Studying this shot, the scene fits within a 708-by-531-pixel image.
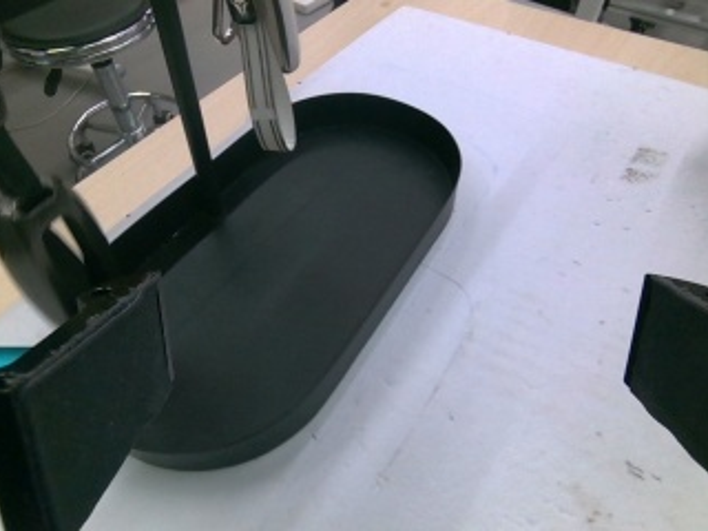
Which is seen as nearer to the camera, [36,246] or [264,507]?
[36,246]

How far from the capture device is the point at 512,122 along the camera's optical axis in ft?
1.330

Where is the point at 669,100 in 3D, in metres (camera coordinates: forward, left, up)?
(0.423, -0.278, 0.146)

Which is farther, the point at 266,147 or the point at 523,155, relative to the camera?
the point at 523,155

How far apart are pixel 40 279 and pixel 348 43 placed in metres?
0.402

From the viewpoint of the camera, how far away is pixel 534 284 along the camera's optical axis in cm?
30.1

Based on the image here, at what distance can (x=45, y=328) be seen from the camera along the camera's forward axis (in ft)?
0.918

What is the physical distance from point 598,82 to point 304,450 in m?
0.414

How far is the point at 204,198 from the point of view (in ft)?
1.054

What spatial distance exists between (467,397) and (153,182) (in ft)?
0.965

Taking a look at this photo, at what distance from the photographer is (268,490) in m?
0.226

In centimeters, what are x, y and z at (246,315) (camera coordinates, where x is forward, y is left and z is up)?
(28.5, 6.4, -3.0)

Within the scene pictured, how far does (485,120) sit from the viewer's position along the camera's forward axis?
40.7cm

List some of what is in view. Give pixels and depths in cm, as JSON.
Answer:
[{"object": "black carabiner", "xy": [36, 237], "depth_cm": 19.6}, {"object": "silver carabiner", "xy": [268, 76], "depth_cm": 25.1}, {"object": "tray", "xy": [324, 255], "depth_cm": 31.4}]

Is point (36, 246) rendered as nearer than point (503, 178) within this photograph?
Yes

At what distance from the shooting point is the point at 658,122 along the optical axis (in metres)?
0.404

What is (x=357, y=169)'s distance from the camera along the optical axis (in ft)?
1.201

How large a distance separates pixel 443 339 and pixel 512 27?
406mm
